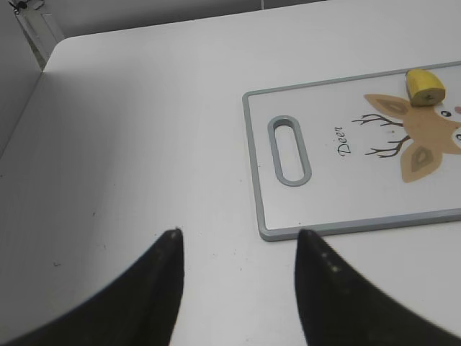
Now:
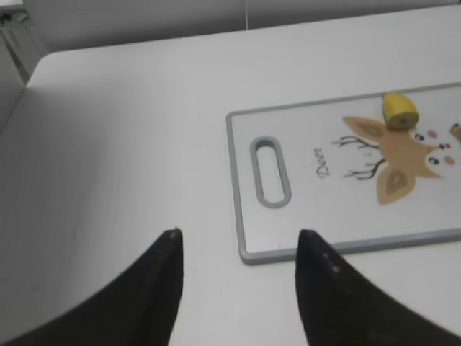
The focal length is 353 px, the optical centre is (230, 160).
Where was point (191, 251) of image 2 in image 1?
[209, 229]
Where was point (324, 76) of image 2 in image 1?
[344, 54]
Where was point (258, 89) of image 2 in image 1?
[275, 68]
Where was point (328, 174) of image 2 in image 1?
[349, 152]
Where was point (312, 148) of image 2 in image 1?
[333, 126]
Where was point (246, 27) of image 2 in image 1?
[262, 7]
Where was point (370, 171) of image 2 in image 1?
[394, 149]
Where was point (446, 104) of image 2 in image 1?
out of view
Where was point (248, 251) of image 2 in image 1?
[267, 227]
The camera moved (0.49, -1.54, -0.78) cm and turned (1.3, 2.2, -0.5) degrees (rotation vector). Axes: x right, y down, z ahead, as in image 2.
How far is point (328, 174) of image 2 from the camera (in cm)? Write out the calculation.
In image 1: (349, 152)
Lens distortion: small
With the camera's turn undone = (349, 152) rotated by (-1.3, -2.2, 0.5) degrees = (334, 161)
Shift in y = 161 − 174 = -13 px
Pixels from centre = 161 − 160 = 1 px
Depth = (focal length × move down − pixels from centre × move ahead) / shift = (353 × (-1.54) − 1 × (-0.78)) / (-13) = (-543.62 − (-0.78)) / (-13) = -542.84 / (-13) = 41.8 cm
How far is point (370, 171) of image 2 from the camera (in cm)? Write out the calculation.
In image 1: (394, 149)
Lens distortion: small
With the camera's turn undone = (394, 149) rotated by (-1.3, -2.2, 0.5) degrees = (378, 158)
Shift in y = 158 − 171 = -13 px
Pixels from centre = 158 − 160 = -2 px
Depth = (focal length × move down − pixels from centre × move ahead) / shift = (353 × (-1.54) − (-2) × (-0.78)) / (-13) = (-543.62 − 1.56) / (-13) = -545.18 / (-13) = 41.9 cm
